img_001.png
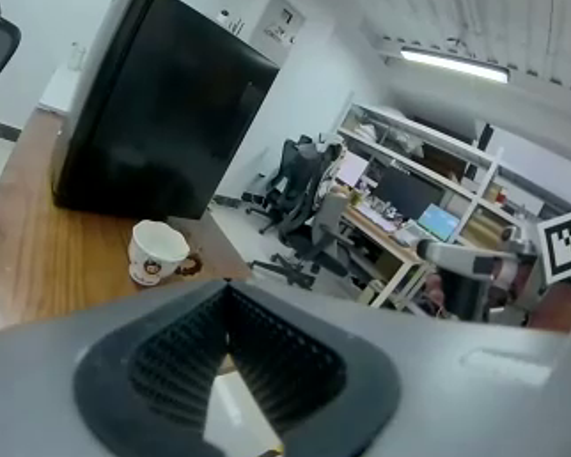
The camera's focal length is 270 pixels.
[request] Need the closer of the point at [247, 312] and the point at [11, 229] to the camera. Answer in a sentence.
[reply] The point at [247, 312] is in front.
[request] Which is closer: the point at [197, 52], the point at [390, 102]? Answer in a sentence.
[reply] The point at [197, 52] is closest.
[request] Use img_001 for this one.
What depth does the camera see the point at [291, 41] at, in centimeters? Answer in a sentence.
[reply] It's about 221.2 cm away.
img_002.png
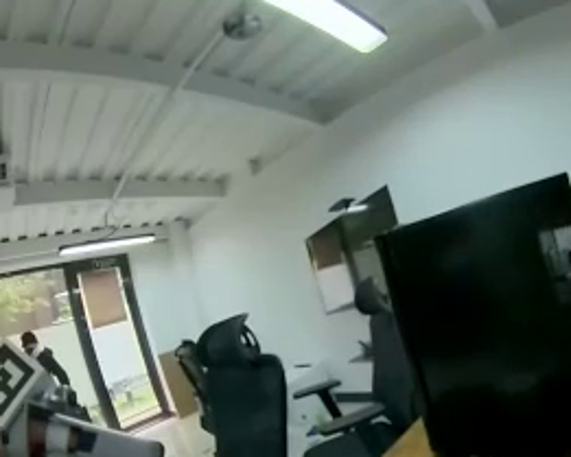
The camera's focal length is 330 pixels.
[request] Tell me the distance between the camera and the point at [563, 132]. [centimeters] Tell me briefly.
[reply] Roughly 162.3 cm.
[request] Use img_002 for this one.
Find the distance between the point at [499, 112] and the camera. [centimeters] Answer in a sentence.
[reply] It's about 197.1 cm away.
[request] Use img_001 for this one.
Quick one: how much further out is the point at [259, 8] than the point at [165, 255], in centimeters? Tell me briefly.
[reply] Around 136.7 cm, I think.
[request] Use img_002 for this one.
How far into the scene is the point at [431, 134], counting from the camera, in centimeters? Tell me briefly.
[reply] Around 238.8 cm.
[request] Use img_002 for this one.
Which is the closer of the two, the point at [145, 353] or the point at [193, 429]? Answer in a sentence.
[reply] The point at [193, 429] is closest.
